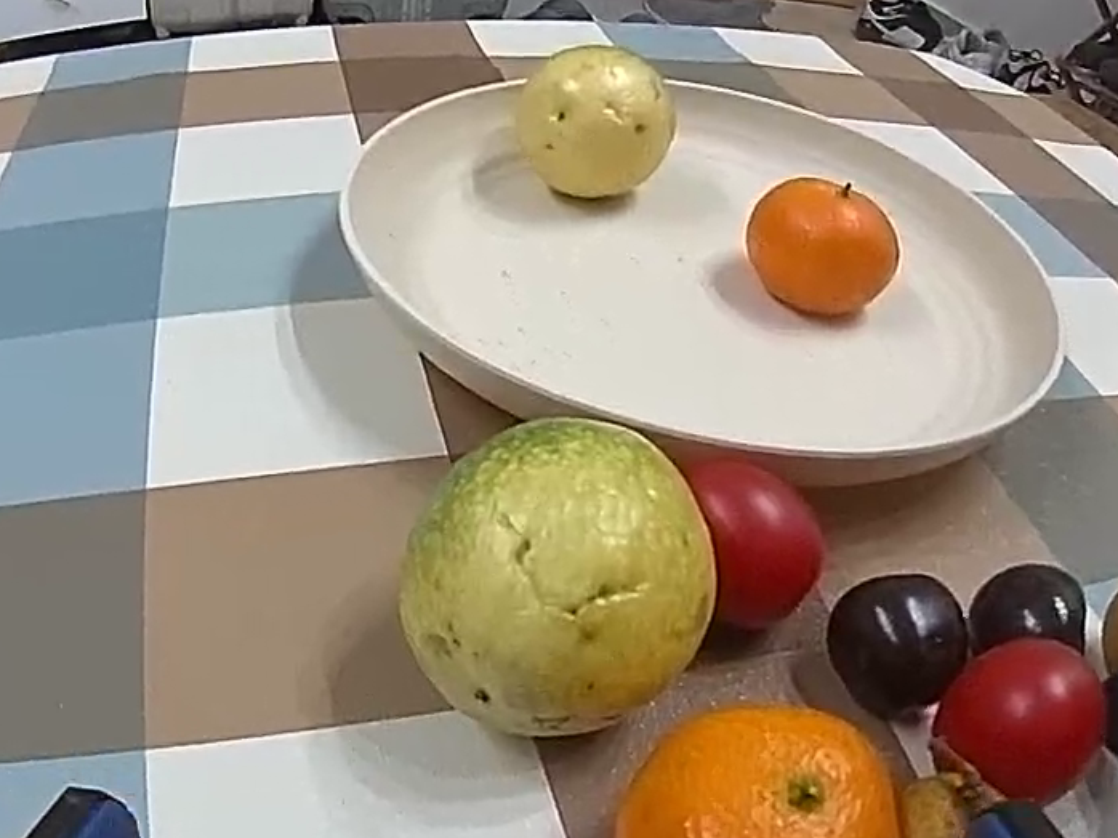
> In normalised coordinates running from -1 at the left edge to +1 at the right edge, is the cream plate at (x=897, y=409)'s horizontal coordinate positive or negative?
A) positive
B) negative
A)
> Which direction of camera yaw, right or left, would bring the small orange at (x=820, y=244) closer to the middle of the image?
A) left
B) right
B)
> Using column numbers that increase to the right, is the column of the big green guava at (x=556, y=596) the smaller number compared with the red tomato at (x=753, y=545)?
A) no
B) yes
B)
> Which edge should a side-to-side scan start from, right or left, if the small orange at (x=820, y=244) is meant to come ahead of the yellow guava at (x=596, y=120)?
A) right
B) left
A)
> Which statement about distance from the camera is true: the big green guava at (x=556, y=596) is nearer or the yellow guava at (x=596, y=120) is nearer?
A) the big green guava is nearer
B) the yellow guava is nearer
A)
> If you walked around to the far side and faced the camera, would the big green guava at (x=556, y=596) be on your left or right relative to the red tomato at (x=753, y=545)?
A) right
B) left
A)
